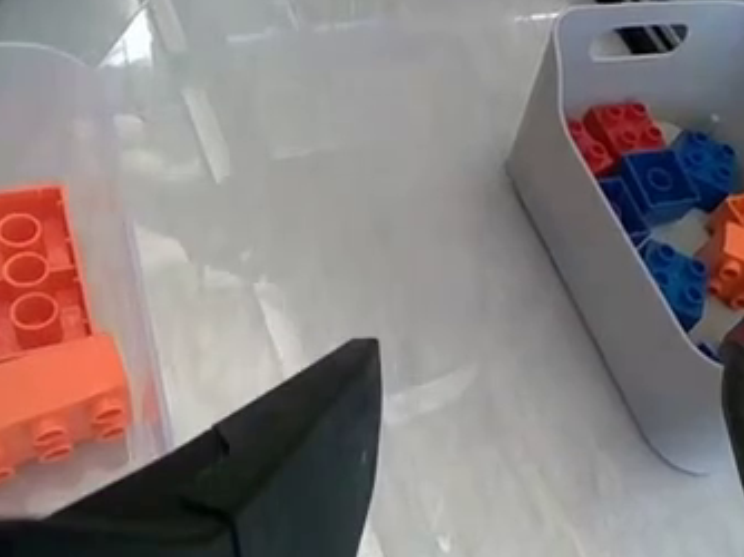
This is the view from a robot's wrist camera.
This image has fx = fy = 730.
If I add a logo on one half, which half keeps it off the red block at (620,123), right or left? Left
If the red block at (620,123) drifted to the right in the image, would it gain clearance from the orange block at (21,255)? Yes
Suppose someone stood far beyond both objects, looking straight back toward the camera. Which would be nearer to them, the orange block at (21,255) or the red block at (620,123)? The red block
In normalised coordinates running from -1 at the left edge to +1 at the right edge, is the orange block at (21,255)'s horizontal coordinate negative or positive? Negative
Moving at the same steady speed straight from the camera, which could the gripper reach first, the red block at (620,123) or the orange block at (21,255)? The orange block
